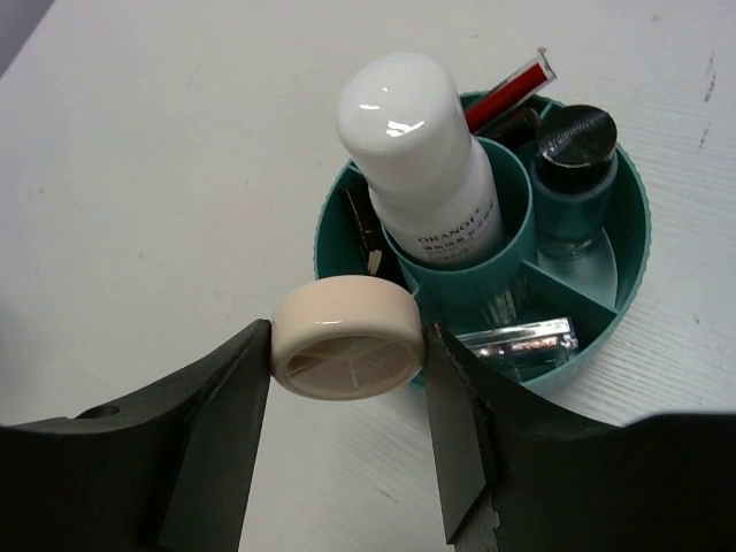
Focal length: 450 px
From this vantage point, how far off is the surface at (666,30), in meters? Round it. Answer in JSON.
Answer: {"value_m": 0.30}
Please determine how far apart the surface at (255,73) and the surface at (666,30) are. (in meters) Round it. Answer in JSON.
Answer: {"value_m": 0.34}
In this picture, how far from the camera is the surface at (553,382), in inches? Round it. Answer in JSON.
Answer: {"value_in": 7}
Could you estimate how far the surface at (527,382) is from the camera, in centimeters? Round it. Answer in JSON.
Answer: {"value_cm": 17}
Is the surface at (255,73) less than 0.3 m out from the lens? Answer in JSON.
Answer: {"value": false}
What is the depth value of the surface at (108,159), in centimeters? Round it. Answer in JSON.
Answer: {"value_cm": 48}
